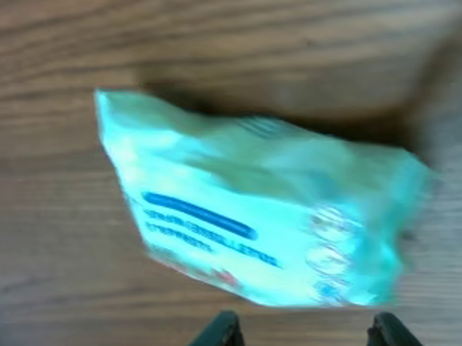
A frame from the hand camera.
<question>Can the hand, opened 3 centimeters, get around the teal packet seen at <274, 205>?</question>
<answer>No</answer>
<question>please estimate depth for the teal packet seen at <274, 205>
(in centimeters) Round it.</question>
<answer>15 centimeters</answer>
